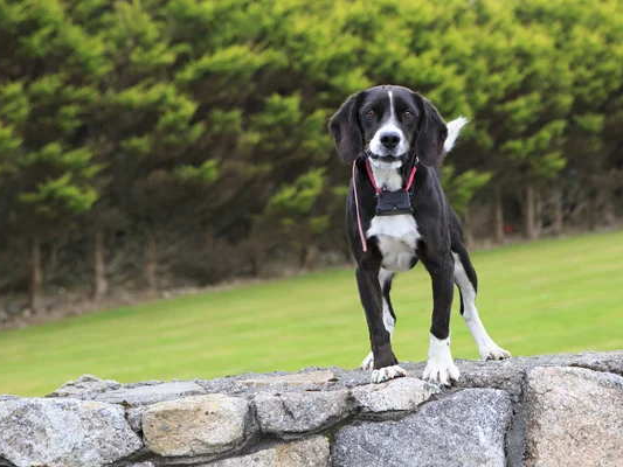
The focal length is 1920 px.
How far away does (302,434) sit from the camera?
803 centimetres

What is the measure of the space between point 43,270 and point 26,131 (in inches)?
132

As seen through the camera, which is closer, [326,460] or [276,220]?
[326,460]

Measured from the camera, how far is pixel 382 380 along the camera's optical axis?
822 centimetres

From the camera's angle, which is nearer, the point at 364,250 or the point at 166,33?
the point at 364,250

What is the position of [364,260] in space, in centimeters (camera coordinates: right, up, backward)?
(23, -12, -833)

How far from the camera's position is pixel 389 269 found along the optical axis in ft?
28.4

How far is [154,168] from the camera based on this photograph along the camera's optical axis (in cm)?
3358

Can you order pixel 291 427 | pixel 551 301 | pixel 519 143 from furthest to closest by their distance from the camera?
pixel 519 143
pixel 551 301
pixel 291 427

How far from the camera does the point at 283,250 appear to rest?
38440mm

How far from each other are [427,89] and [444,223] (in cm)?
3062

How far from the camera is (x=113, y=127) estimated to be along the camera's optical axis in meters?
32.3

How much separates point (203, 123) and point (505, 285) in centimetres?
768

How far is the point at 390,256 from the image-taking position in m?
8.39

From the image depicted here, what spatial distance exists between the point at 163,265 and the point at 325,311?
930cm

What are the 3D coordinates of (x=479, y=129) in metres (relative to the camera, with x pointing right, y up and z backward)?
(3.66, 2.27, -41.61)

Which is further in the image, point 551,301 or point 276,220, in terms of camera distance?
point 276,220

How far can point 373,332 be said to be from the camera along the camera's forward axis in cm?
840

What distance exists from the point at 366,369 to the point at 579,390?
179cm

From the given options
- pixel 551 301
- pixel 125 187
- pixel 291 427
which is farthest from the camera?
pixel 125 187

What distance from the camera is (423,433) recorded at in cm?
801

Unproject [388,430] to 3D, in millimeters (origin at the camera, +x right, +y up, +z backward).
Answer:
(323, -824, -8014)

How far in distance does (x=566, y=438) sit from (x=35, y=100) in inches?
892
